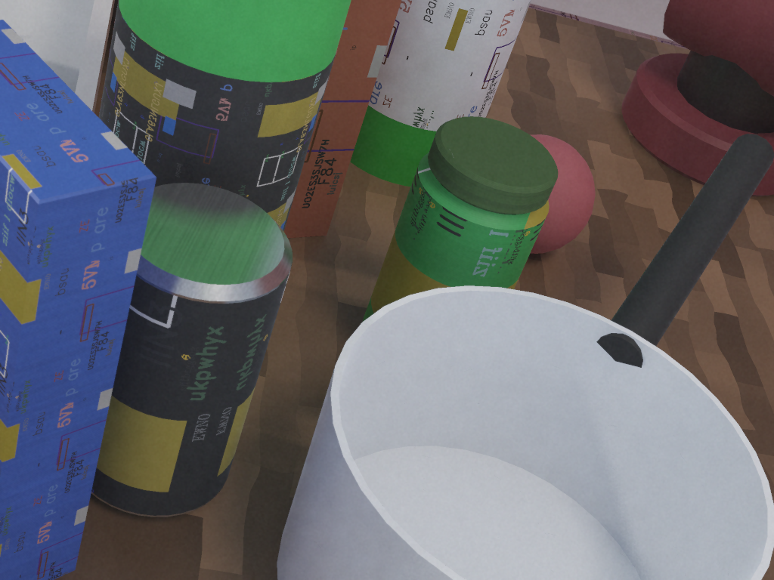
The z-distance from the camera to the can at pixel (x=190, y=349) is 17 inches.
The picture puts pixel (x=249, y=233) at a depth of 18 inches.
The depth at the jar at pixel (x=469, y=211) is 21 inches.
